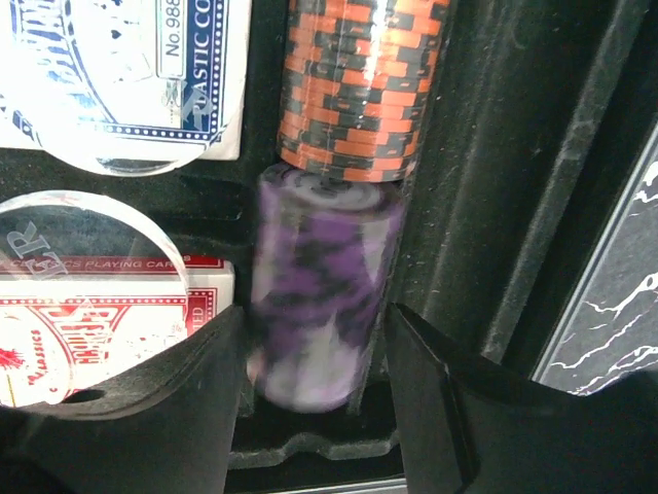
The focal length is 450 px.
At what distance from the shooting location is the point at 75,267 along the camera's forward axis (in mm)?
123

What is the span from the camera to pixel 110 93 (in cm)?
10.6

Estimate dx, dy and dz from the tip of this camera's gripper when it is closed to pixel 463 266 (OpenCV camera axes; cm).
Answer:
(5.8, -1.3, 2.9)

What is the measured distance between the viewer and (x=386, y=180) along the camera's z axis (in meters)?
0.12

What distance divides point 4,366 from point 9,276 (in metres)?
0.04

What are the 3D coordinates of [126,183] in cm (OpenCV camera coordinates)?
(-6.0, -1.9, 13.1)

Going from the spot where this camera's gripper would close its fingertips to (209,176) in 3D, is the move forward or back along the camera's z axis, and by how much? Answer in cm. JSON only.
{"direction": "back", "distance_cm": 1.8}

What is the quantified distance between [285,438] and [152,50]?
14.2 cm

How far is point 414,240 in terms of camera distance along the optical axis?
0.17 m

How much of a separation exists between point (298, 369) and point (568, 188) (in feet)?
0.34

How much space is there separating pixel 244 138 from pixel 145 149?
2.6 centimetres

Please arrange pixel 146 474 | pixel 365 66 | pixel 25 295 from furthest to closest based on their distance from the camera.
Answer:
pixel 25 295 → pixel 365 66 → pixel 146 474

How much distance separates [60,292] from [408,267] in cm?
12.2

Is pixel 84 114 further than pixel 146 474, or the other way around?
pixel 84 114

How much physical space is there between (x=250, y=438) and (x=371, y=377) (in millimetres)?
59

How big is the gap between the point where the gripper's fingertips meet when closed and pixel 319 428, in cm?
6.1

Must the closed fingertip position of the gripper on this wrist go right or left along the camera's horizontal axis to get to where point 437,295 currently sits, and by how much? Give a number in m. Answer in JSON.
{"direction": "right", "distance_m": 0.050}

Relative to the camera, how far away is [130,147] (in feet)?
0.37

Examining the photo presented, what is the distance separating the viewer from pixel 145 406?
6.3 centimetres

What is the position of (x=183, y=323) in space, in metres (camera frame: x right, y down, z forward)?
(-0.047, 0.024, 0.141)

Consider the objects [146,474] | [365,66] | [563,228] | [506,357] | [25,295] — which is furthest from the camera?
[506,357]

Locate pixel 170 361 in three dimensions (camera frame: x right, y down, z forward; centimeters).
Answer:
(-3.2, 2.3, 9.0)

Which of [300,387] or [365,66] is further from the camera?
[300,387]

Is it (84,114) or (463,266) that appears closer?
(84,114)

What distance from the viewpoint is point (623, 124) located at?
5.12 inches

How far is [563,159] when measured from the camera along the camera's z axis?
13.9cm

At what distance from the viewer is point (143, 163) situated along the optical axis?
116mm
